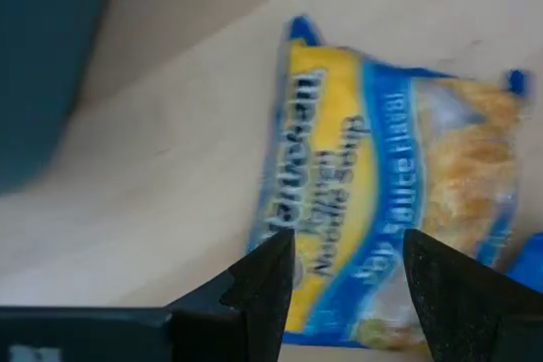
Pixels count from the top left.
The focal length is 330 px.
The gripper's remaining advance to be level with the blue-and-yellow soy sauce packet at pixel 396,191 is 0.03 metres.
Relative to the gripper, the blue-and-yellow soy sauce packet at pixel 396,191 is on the right.
